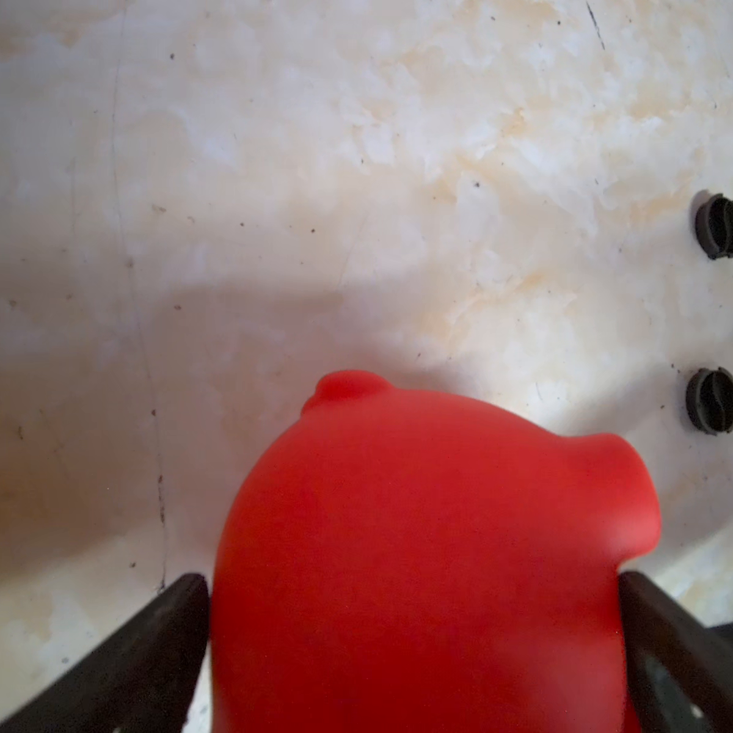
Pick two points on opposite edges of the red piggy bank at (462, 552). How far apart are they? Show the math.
Actual size: about 8.9 cm
Edge pixels: (218, 552), (645, 552)
Apparent size = 645 - 218 = 427 px
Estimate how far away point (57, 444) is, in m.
0.132
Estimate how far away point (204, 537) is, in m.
0.144
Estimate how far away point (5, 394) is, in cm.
12.8
